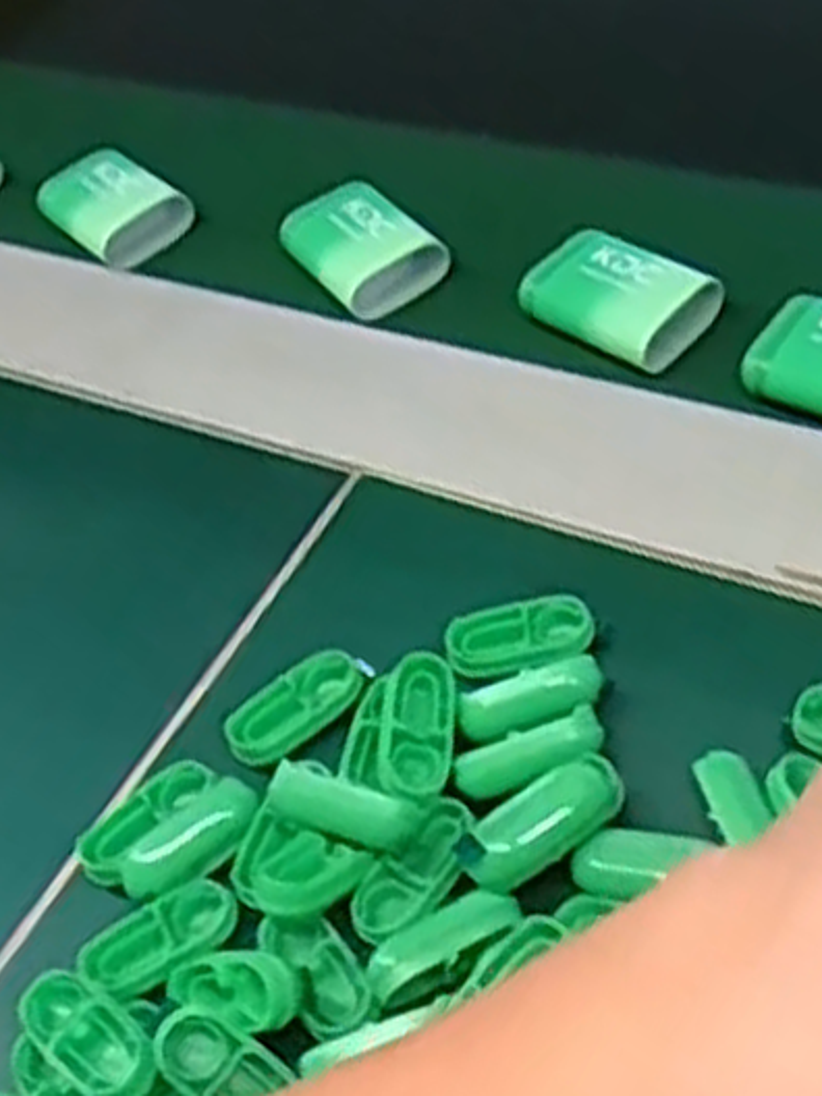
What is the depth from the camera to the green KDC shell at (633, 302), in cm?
44.1
